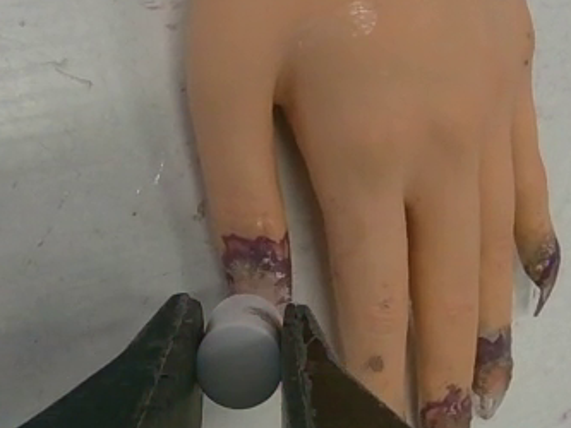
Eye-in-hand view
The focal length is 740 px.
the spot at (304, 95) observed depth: 161 millimetres
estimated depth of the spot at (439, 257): 180 millimetres
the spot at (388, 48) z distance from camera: 158 millimetres
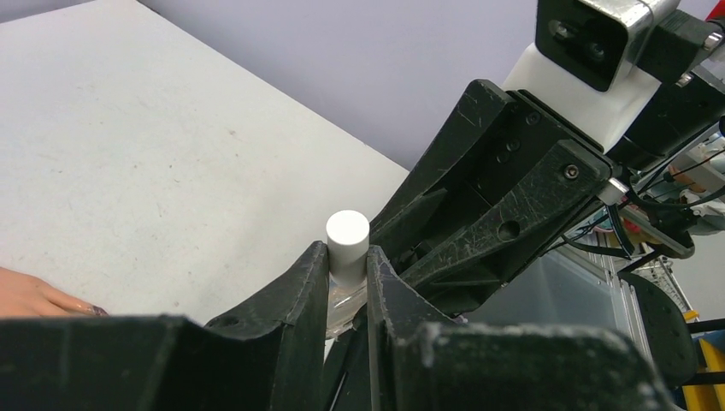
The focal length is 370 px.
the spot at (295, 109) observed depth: 759 millimetres
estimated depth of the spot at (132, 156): 538 millimetres
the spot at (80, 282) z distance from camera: 413 millimetres
